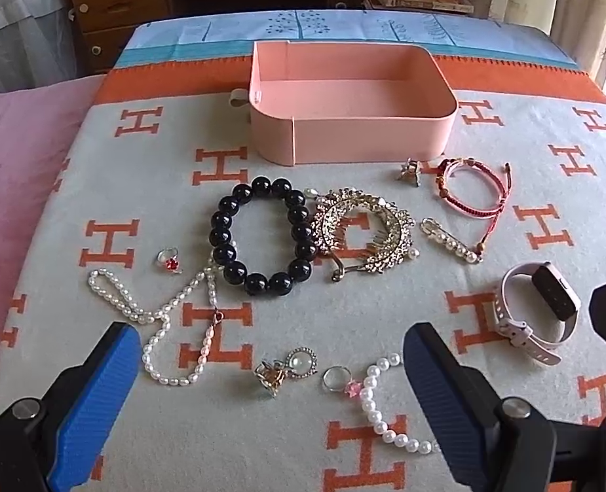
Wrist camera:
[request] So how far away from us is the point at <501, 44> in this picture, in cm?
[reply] 48.4 centimeters
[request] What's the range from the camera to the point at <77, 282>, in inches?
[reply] 10.4 inches
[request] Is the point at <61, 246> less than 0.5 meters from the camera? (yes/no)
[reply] yes
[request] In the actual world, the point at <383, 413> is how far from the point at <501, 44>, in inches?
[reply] 20.8 inches
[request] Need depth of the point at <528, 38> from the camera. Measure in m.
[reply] 0.508 meters
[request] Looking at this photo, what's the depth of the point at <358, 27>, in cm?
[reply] 49.0 centimeters
